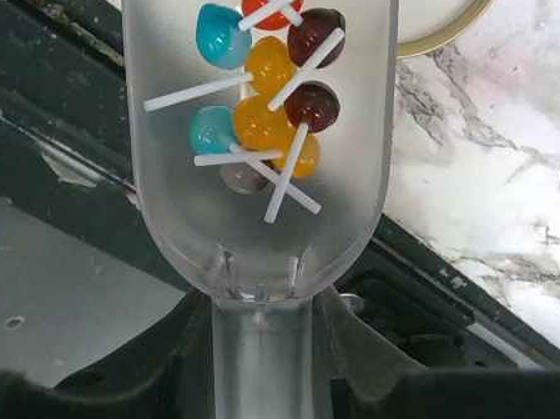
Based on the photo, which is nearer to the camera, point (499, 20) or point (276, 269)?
point (276, 269)

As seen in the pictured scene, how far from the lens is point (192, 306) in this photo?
4.45 inches

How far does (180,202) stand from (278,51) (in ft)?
0.135

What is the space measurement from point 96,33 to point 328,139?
16.9 cm

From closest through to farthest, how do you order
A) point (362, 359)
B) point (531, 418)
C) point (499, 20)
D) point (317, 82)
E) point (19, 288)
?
1. point (531, 418)
2. point (362, 359)
3. point (317, 82)
4. point (499, 20)
5. point (19, 288)

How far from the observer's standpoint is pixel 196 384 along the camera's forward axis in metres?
0.086

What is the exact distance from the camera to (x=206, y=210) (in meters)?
0.115

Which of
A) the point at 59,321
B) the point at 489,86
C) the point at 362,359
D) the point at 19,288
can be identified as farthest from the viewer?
the point at 59,321

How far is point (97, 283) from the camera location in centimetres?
35.9

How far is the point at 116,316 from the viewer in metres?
0.386

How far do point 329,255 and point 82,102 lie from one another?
0.642ft

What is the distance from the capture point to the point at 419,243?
32.1 cm

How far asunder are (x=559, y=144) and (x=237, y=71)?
0.217 m

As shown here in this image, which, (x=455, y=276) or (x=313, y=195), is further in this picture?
(x=455, y=276)

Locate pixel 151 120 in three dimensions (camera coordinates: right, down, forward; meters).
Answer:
(-0.029, -0.020, 0.112)

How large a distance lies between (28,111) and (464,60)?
0.225 metres

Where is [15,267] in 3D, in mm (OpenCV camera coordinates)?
(-189, 42, 350)

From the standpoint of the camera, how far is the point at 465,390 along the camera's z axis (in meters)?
0.032

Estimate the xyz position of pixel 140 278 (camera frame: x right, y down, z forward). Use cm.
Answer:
(-10.0, 5.0, 35.2)

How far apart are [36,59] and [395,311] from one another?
28.4 centimetres

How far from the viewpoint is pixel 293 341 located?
118mm

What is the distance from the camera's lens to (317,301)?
115 millimetres

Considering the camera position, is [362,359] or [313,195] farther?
[313,195]
